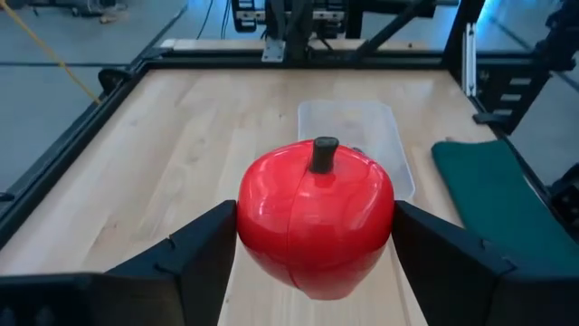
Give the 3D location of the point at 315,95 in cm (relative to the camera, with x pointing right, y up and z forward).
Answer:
(4.9, 14.6, 61.1)

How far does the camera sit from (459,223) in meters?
0.382

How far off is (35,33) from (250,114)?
3966 mm

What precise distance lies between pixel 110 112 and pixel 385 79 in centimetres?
58.2

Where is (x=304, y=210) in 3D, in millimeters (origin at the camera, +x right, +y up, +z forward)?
(4, -13, 88)

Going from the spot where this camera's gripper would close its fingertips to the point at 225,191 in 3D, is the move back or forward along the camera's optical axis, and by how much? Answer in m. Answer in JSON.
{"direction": "forward", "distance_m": 0.319}

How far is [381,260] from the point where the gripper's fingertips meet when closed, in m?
0.273

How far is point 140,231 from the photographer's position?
0.381m

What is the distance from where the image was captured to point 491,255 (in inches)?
2.58

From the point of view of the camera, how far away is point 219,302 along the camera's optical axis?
0.085 meters

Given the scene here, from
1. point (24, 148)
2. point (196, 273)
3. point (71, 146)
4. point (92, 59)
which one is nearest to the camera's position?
point (196, 273)

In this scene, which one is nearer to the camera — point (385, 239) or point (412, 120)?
point (385, 239)

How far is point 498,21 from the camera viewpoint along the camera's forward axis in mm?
3050

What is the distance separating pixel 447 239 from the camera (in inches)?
2.95

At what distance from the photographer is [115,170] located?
1.518 feet

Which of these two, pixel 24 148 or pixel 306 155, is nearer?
pixel 306 155

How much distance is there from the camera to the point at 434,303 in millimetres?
81

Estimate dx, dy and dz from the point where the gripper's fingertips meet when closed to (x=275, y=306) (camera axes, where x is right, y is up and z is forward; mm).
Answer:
(-28, -131, 202)

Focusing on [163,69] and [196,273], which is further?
[163,69]

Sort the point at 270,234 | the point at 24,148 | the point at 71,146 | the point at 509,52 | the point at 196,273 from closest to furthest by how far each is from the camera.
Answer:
the point at 196,273
the point at 270,234
the point at 71,146
the point at 509,52
the point at 24,148

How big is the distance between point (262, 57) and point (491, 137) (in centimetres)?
50.6

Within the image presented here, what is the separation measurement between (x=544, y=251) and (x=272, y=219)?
391 millimetres

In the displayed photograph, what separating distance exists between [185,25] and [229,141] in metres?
3.289

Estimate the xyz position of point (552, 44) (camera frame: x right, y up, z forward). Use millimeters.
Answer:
(580, 269, 646)

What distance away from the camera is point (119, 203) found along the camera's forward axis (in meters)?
0.415

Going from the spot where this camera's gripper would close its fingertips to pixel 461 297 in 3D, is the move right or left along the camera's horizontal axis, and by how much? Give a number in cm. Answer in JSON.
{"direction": "right", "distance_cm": 3.1}

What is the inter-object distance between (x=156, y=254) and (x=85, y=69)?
3.177 m
